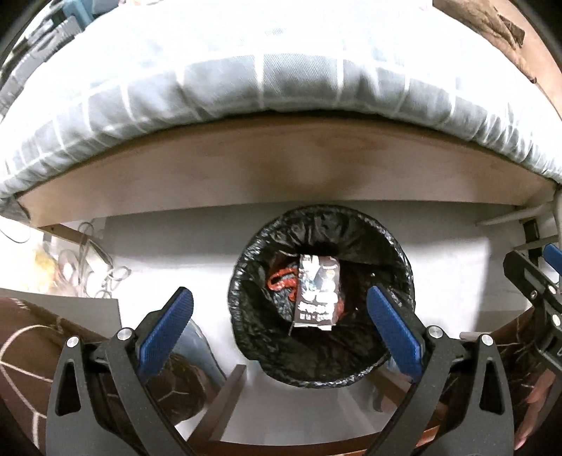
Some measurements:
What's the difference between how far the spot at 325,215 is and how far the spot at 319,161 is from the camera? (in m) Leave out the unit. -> 0.106
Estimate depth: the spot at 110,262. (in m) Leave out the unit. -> 0.556
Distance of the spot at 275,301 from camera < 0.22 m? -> no
